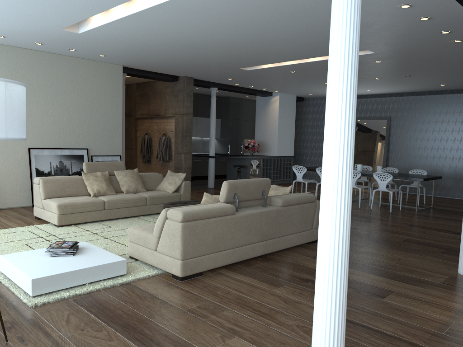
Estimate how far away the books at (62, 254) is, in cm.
417.3
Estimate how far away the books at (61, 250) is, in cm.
417.1
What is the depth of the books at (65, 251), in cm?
417.6
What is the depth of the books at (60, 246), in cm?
416.8
